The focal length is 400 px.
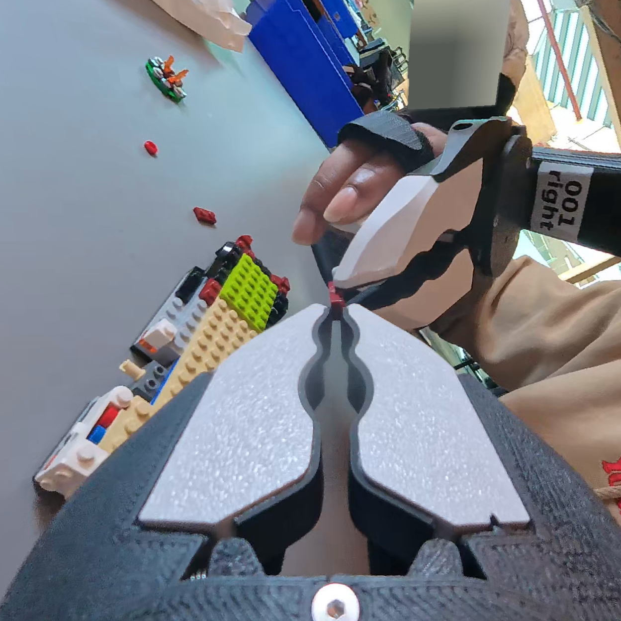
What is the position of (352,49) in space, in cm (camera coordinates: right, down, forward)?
(30.0, -168.3, 271.3)

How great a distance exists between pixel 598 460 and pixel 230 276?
0.882 ft

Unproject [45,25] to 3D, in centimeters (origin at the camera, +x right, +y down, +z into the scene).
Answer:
(-14.9, -16.1, 25.3)

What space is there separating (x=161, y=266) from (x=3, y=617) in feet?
0.62

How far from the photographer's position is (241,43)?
0.50 meters

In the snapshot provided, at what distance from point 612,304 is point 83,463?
41.4 cm

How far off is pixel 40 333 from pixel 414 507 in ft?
0.49

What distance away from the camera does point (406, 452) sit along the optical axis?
0.07m

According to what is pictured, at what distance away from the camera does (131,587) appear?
2.15 inches

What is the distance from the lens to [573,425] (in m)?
0.28

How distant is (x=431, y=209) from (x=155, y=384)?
129mm

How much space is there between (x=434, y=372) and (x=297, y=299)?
0.25 meters

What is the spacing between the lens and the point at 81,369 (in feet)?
0.52

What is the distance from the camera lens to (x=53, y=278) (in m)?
0.17

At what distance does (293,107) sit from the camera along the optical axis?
26.99 inches

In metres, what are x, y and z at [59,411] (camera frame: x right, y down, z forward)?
(-0.086, 0.036, 0.145)

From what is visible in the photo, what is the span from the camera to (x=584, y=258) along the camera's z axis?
469.4 cm

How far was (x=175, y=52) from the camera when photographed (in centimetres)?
38.7
